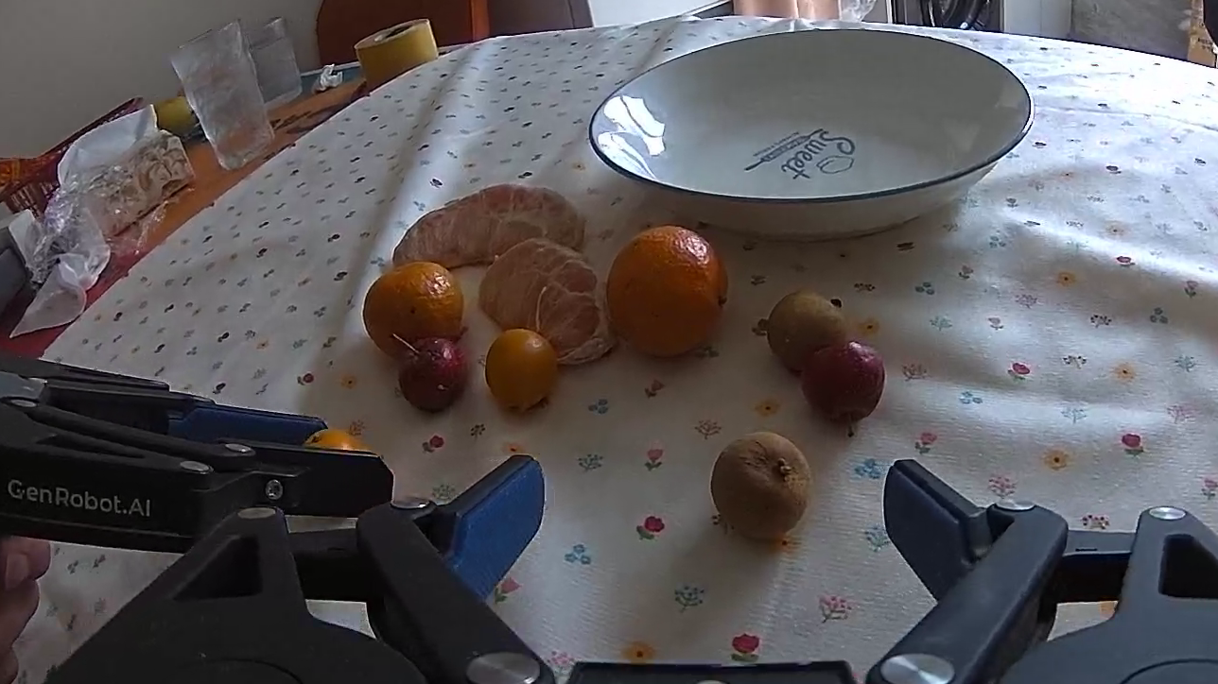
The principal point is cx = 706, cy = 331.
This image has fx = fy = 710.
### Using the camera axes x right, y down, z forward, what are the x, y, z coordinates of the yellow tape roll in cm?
[-29.8, -23.9, 59.7]

